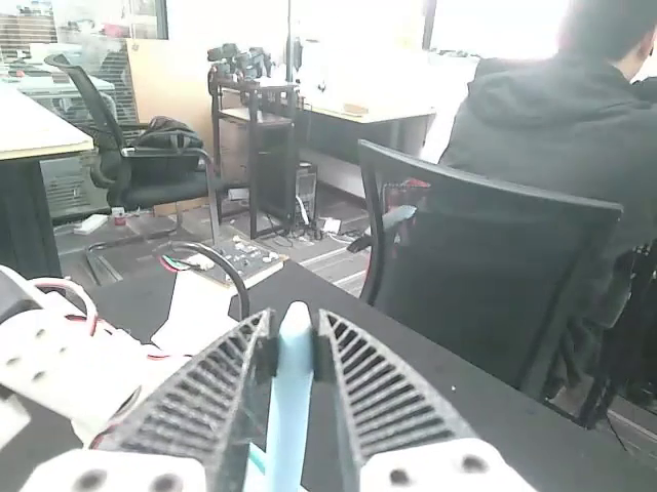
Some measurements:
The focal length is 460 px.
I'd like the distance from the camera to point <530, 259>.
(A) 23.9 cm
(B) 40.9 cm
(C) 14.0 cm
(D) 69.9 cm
D

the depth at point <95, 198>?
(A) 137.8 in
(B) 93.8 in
B

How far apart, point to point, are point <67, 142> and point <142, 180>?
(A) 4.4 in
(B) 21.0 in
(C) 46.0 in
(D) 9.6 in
B

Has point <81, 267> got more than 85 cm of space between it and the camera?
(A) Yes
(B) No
A

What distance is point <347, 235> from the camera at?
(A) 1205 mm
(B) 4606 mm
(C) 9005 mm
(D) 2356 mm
D

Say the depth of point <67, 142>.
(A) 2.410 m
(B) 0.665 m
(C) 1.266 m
C

